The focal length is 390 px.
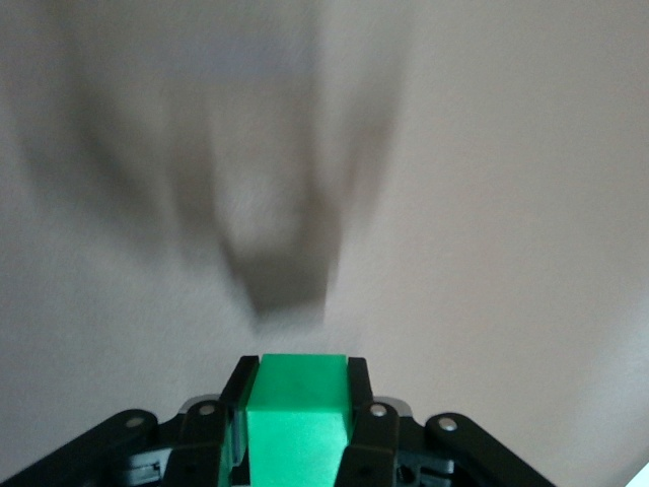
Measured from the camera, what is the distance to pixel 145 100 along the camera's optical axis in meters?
0.139

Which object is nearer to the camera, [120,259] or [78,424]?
[120,259]

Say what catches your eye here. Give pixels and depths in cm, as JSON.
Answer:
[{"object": "green cube", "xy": [297, 416], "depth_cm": 12.1}]

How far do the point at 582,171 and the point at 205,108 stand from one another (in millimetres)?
168

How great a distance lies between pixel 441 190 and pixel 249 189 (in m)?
0.084

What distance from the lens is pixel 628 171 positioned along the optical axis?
0.603 feet

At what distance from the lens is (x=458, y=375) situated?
23.4 cm

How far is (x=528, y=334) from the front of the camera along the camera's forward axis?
0.742ft

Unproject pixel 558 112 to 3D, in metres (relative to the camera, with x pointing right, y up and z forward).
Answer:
(0.097, 0.057, 0.164)

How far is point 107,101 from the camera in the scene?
0.137 m

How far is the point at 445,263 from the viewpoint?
195mm

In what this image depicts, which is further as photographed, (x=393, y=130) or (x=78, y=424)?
(x=78, y=424)

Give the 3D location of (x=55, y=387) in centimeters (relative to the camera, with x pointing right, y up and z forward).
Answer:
(-13.6, -6.9, 19.4)

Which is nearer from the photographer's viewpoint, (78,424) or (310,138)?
(310,138)

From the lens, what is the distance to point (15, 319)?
0.570 ft

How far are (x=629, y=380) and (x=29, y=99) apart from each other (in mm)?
358

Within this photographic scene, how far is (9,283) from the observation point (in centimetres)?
16.5

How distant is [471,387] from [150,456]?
194 mm
